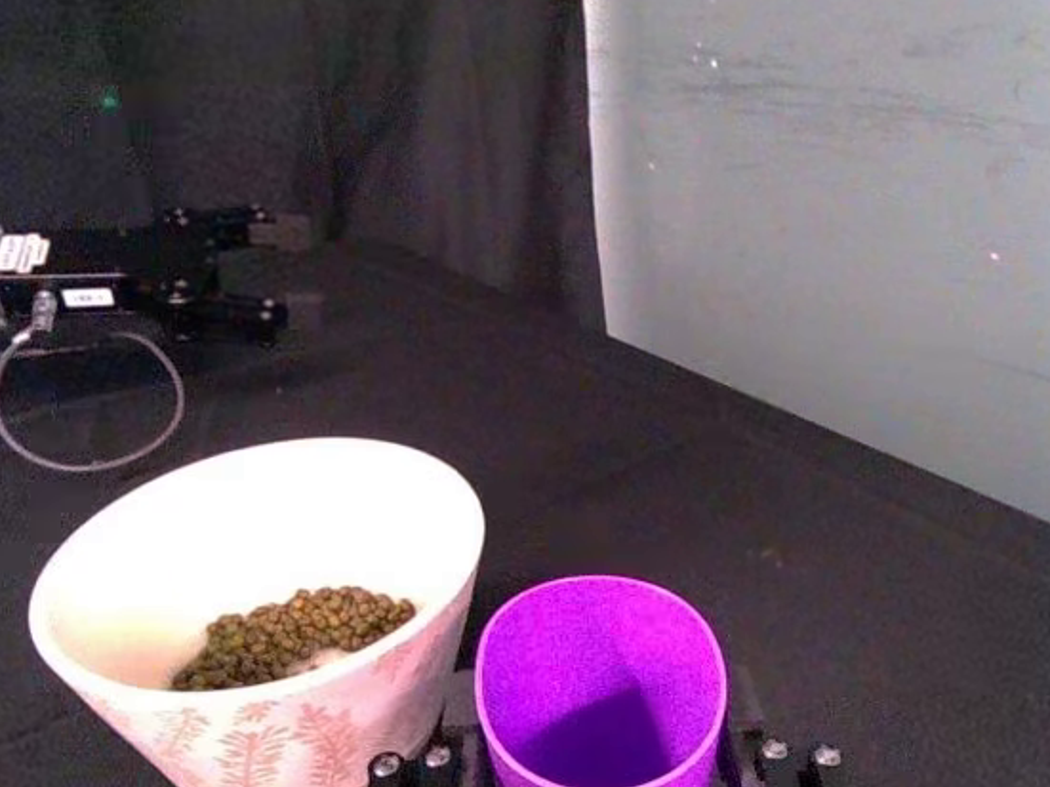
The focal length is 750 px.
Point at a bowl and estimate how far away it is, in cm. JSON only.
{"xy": [263, 746], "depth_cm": 18.8}
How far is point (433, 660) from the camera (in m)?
0.21
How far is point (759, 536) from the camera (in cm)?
35.3
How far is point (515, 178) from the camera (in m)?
0.91
